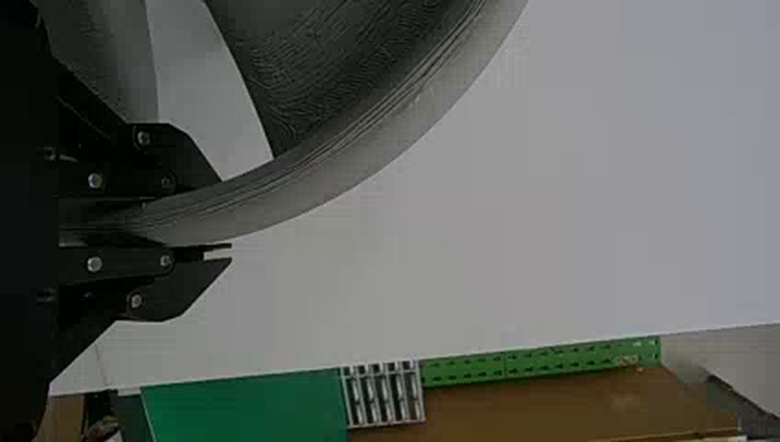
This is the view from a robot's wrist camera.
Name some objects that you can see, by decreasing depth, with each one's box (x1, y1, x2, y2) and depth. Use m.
- green perforated strip: [419, 337, 660, 387], 1.259 m
- metal grate: [340, 361, 425, 429], 1.136 m
- brown cardboard box: [351, 368, 738, 442], 1.129 m

